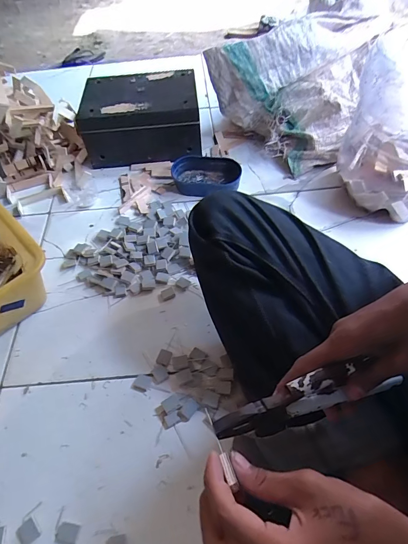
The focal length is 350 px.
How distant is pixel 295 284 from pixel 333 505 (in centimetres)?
24.9

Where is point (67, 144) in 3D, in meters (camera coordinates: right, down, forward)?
(-0.341, -0.318, 0.869)

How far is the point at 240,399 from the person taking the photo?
514mm

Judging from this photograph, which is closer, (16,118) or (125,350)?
(125,350)

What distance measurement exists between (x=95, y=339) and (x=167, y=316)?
129 millimetres

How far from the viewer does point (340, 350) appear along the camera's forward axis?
308mm

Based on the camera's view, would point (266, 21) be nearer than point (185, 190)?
No

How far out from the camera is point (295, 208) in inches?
29.83

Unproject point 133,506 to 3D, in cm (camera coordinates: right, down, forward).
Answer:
(-9.1, 30.1, 44.6)

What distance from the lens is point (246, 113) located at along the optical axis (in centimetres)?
81.4

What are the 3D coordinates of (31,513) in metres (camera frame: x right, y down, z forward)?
(-0.220, 0.309, 0.444)

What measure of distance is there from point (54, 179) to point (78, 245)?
250mm

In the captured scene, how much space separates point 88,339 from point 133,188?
14.92 inches

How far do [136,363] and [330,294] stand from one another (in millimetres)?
319

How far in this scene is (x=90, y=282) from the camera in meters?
0.66

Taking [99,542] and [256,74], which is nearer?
[99,542]

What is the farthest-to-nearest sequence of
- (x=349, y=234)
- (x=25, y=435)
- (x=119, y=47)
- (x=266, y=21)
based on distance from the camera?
1. (x=119, y=47)
2. (x=266, y=21)
3. (x=349, y=234)
4. (x=25, y=435)

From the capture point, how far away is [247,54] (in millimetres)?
715

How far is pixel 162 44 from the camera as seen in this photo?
159.5cm

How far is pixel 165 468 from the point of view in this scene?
47.1cm

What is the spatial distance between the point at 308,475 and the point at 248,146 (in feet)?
2.62

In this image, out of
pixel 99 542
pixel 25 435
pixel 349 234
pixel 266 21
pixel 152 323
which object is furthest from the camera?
pixel 266 21

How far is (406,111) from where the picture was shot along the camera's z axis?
2.477ft
